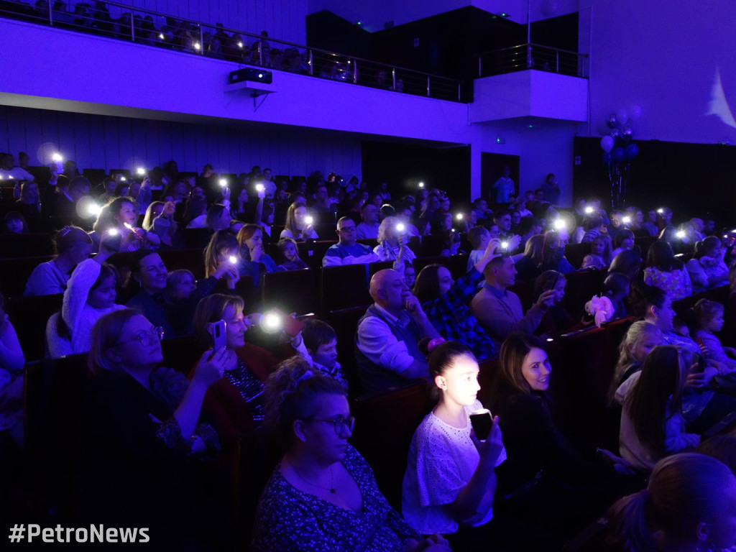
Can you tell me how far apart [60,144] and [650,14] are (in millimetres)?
9590

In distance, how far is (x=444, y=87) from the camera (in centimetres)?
1088

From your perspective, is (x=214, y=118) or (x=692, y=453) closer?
(x=692, y=453)

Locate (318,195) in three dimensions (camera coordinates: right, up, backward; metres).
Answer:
(-0.62, 1.01, -7.50)

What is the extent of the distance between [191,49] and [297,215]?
11.8 ft

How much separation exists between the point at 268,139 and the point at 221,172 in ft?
3.75

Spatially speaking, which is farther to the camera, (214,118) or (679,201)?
(679,201)

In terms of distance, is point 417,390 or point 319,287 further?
point 319,287

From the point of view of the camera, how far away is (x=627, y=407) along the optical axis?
7.48 feet

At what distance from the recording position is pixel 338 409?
142cm

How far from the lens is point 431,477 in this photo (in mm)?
1826

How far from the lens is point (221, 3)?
11164mm

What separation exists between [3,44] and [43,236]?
259cm

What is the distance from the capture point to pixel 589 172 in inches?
427

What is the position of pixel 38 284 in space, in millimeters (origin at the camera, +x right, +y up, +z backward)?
(-1755, -44, -3188)

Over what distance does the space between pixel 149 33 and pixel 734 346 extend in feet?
26.8

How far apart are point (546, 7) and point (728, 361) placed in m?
9.42

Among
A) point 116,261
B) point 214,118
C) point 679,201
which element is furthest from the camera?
point 679,201

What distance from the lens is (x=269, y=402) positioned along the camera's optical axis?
5.00 ft

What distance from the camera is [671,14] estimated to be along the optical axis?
9602 millimetres

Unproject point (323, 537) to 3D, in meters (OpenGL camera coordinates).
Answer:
(-0.10, -0.58, -1.32)

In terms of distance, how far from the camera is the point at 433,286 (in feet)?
10.4

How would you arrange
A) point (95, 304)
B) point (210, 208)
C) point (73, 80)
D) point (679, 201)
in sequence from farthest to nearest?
point (679, 201) > point (73, 80) > point (210, 208) > point (95, 304)
